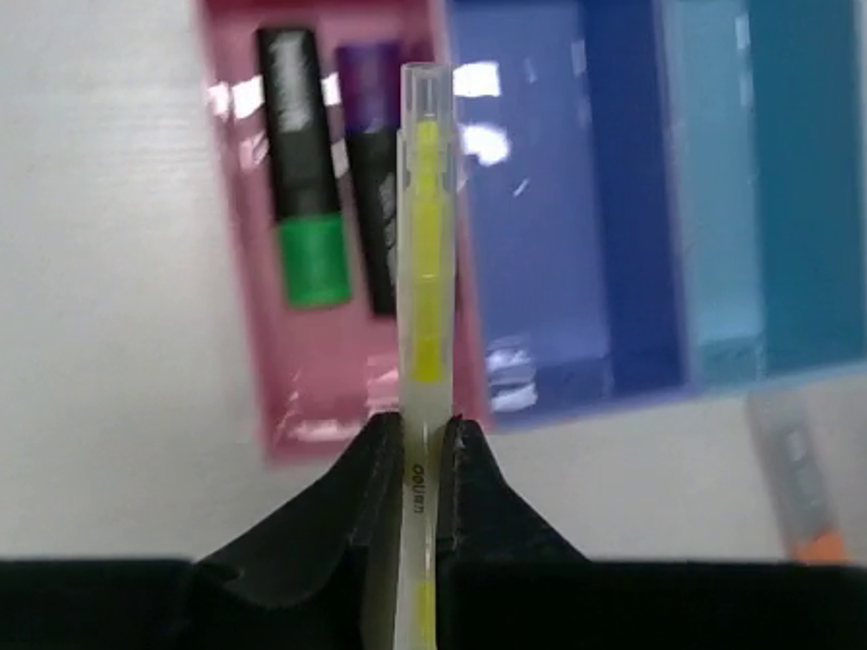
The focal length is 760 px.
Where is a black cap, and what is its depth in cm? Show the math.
Location: (298, 169)
Edge pixels: (284, 25), (320, 307)
Span in the image = √((320 - 284)² + (307 - 25)²) = 284 px
Actual span ≈ 10.5 cm
Distance from the camera = focal length · actual span / span in the image = 760 · 10.5 / 284 = 28.1 cm
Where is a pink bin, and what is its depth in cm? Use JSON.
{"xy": [306, 370], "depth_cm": 30.8}
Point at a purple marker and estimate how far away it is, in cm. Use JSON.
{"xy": [368, 169], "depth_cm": 28.7}
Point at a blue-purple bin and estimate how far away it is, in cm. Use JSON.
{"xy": [556, 149], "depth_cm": 31.6}
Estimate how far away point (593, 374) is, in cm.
30.9
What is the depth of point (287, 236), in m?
0.283
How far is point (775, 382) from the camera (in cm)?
27.5
